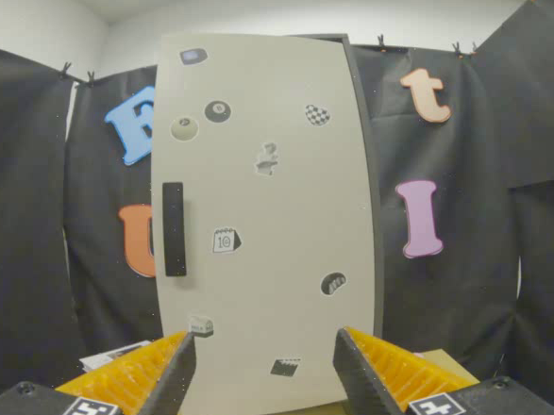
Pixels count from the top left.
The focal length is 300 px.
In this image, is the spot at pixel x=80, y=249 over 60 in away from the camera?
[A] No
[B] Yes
A

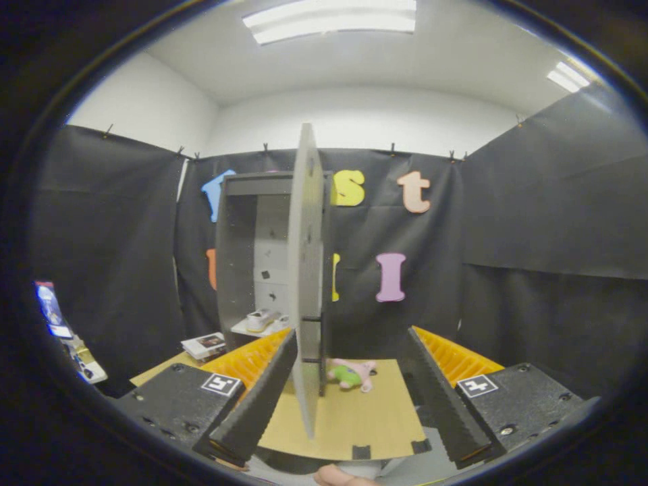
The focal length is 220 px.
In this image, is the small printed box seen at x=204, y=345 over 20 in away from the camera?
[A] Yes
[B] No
A

